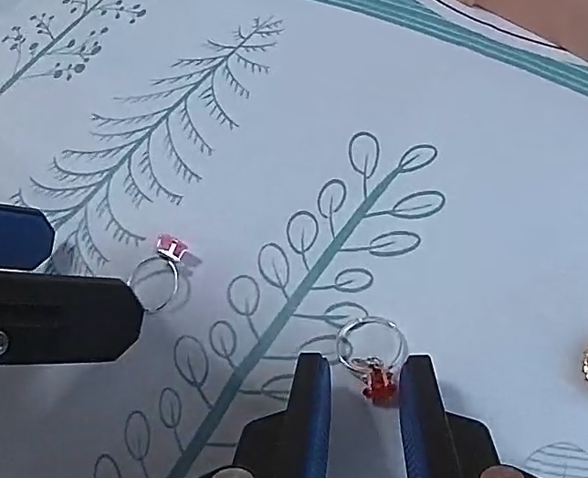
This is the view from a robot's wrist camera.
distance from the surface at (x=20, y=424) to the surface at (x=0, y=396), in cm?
1.3 centimeters
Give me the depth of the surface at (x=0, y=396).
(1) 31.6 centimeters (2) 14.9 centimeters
2
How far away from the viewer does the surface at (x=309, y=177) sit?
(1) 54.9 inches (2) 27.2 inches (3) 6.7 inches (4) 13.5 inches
3
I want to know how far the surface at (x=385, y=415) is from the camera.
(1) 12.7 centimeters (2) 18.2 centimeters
1
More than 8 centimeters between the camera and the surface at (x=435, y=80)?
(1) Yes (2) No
1
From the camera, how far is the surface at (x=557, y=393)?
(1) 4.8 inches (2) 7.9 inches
1
